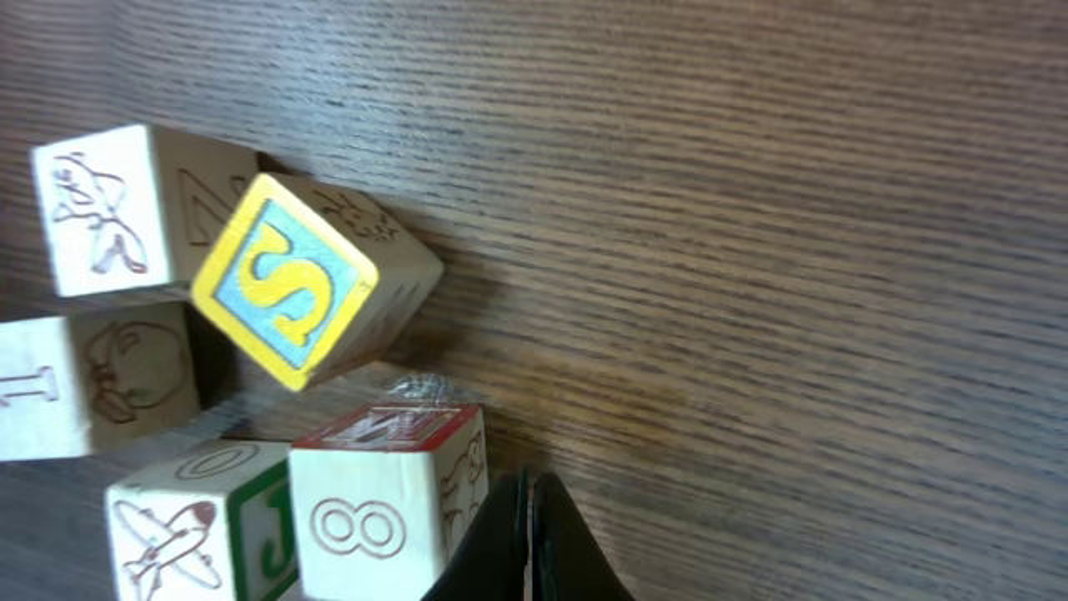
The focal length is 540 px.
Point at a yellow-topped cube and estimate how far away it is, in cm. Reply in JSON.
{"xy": [317, 277], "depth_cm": 9.6}
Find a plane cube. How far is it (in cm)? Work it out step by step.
Position in the image: (142, 184)
Edge pixels: (139, 124), (162, 284)
Span in pixels = sqrt((162 - 139)^2 + (284 - 124)^2) = 162 px
Real span ≈ 3.0 cm
Distance = focal length * real span / span in pixels = 540 * 3.0 / 162 = 10.0 cm
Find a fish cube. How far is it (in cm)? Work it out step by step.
Position in the image: (97, 386)
Edge pixels: (85, 312), (102, 450)
Span in pixels = sqrt((102 - 85)^2 + (450 - 312)^2) = 139 px
Real span ≈ 3.0 cm
Distance = focal length * real span / span in pixels = 540 * 3.0 / 139 = 11.7 cm
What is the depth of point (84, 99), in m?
0.140
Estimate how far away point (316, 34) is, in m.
0.124
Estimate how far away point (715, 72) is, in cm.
10.6
